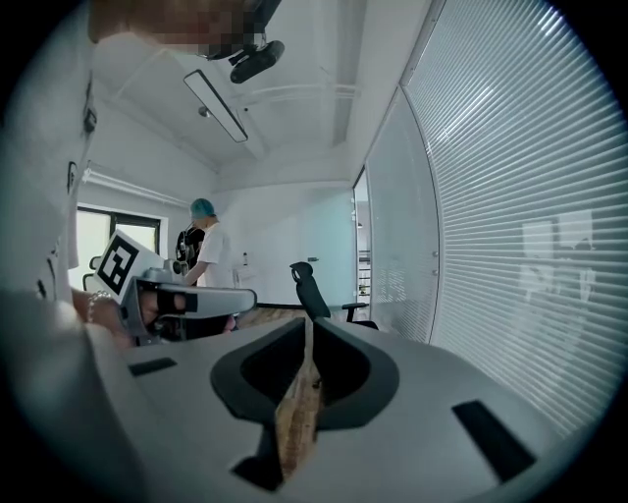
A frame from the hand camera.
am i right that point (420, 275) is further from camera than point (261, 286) No
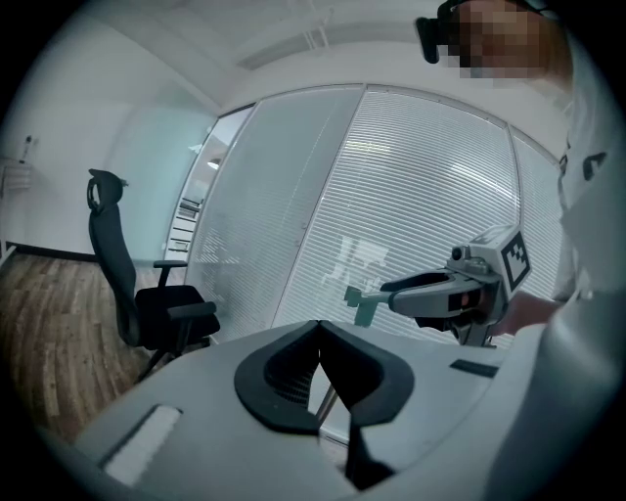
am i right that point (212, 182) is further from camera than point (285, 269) Yes
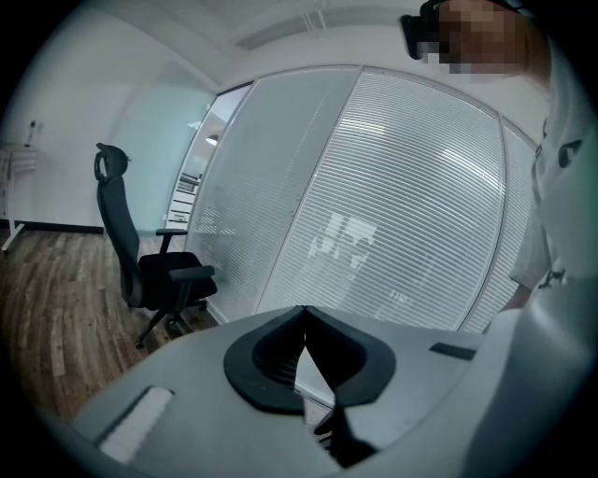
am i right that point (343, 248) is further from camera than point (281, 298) No
